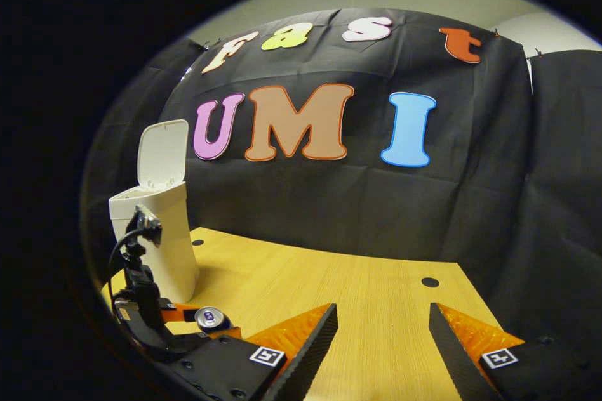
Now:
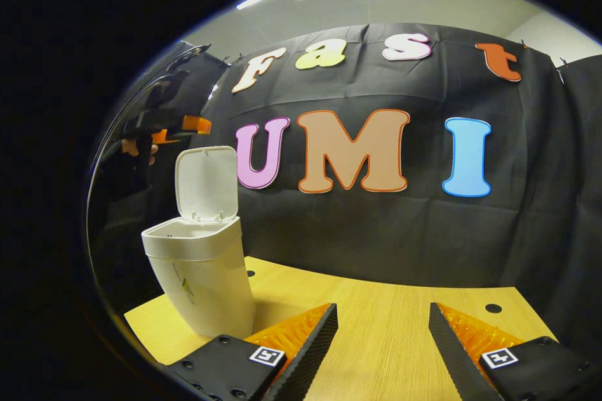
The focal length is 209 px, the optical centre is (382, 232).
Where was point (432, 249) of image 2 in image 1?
[367, 217]
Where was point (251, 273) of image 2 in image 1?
[199, 242]
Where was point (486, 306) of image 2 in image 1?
[422, 279]
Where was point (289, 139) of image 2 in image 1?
[241, 113]
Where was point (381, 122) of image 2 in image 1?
[326, 95]
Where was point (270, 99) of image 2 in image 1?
[231, 78]
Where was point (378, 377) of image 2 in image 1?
hidden
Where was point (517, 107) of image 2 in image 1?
[468, 86]
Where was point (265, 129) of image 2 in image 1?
[222, 104]
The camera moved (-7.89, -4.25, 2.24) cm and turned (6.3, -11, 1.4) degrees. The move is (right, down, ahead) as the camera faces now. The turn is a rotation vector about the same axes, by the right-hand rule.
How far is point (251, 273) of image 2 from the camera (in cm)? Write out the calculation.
Same point in image 1: (199, 242)
Lens distortion: too large to triangulate
Depth by eye ≈ 62.9 cm
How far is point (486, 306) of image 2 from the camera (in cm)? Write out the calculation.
Same point in image 1: (422, 279)
Lens distortion: too large to triangulate
Depth by eye ≈ 53.2 cm
